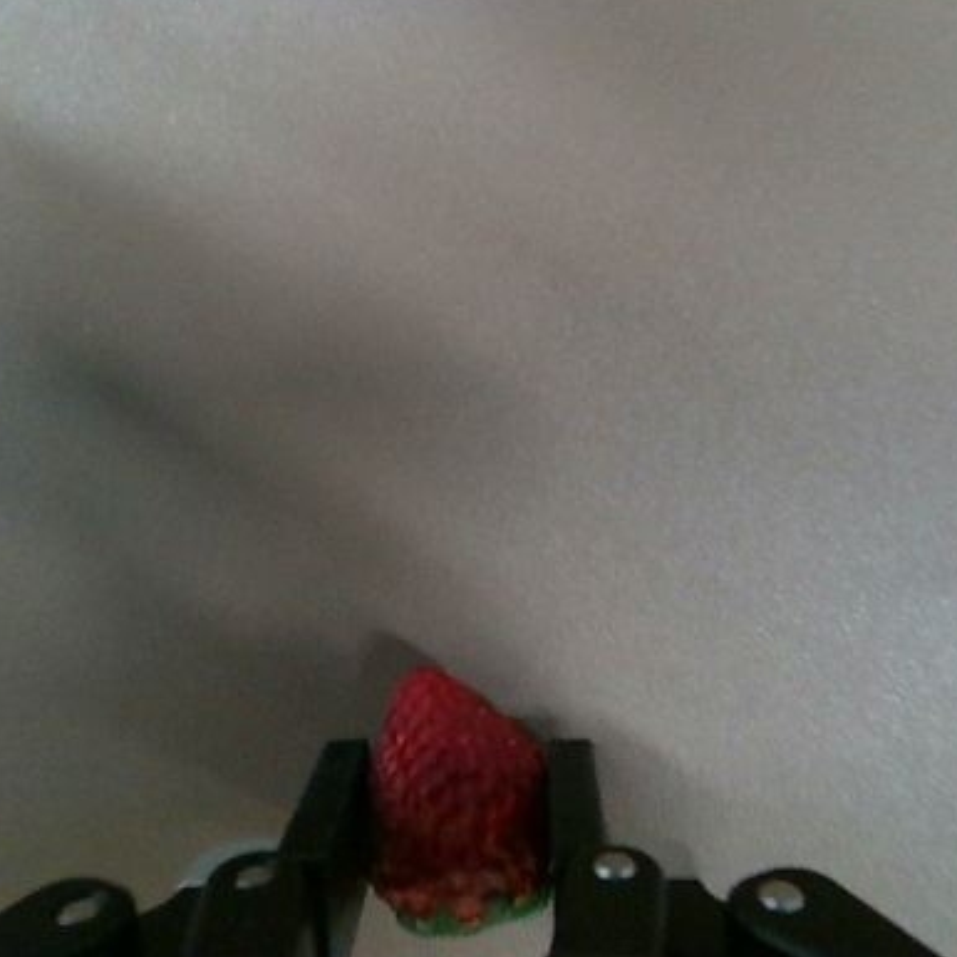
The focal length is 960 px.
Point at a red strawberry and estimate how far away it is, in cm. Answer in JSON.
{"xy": [457, 769], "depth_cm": 13.3}
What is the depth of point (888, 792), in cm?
15.8
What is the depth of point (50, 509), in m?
0.170
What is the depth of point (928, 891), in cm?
15.7
